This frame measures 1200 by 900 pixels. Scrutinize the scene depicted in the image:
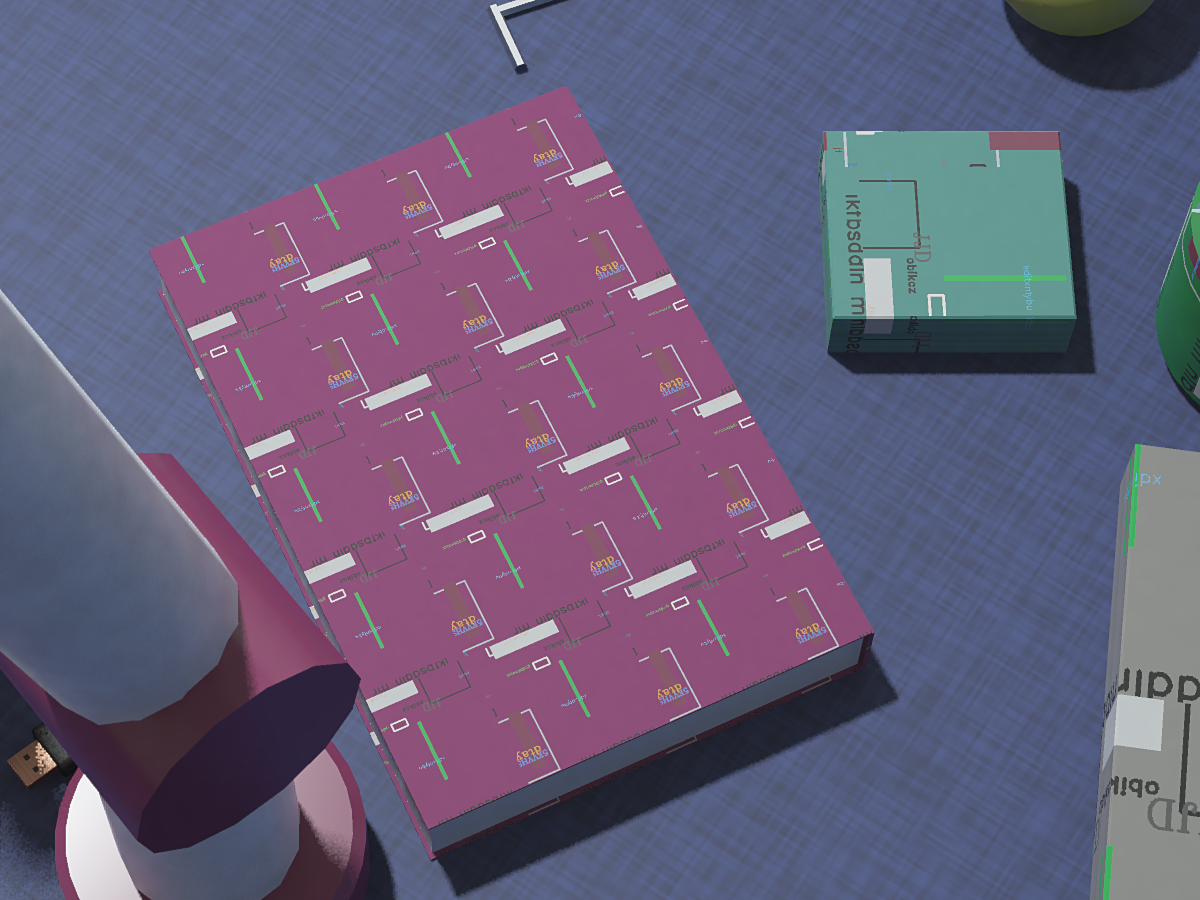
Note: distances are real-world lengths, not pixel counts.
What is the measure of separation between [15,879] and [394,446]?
189 mm

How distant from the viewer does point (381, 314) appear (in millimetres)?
1100

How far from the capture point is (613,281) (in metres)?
1.108

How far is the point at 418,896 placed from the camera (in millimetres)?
1037

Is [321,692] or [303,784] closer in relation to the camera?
[321,692]

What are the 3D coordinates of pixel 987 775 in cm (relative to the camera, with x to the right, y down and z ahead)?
(12.8, 10.8, 106.0)

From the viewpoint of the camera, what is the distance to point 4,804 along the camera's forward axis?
1.049m

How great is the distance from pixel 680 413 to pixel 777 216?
0.107m

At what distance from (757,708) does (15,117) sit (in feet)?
1.154

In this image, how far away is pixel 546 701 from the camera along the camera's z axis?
103.7 centimetres

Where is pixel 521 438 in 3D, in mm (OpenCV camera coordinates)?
(-26, -4, 1079)

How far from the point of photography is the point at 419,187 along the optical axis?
1123mm

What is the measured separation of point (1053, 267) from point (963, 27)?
0.403ft

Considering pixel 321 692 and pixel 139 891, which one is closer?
pixel 321 692

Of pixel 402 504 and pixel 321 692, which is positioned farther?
pixel 402 504

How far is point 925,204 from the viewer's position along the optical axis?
3.703 ft

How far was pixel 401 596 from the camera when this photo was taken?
1052 mm
